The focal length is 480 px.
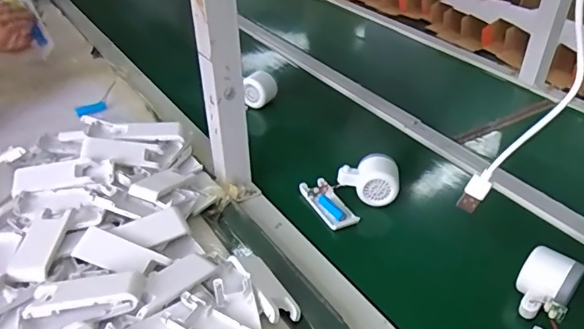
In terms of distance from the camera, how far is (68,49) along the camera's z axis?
1037mm

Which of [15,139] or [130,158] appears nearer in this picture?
[130,158]

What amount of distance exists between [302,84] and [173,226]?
45.7 centimetres

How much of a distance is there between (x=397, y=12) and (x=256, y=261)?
1086mm

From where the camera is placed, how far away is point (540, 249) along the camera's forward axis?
0.511m

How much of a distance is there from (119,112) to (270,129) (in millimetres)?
265

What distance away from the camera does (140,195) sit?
0.616 m

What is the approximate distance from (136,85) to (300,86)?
0.340 meters

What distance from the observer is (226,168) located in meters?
0.672

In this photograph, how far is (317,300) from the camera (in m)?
0.503

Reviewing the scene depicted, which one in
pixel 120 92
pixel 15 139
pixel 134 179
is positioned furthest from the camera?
pixel 120 92

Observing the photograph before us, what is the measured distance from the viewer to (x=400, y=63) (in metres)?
2.134

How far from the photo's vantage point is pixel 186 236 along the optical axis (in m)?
0.577

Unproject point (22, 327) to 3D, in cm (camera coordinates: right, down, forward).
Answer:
(-24.6, 15.0, 44.7)

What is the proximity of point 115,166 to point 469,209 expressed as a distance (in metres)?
0.480

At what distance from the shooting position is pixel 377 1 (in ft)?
4.739

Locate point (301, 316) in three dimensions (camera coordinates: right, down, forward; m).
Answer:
(0.010, 0.160, 0.494)

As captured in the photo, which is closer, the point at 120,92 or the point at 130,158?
the point at 130,158

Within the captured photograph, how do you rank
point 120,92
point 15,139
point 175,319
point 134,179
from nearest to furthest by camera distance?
point 175,319 → point 134,179 → point 15,139 → point 120,92

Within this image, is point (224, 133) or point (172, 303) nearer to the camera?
point (172, 303)

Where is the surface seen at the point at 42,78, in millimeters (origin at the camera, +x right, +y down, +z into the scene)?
(-479, -163, 983)

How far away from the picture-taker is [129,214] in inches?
22.64
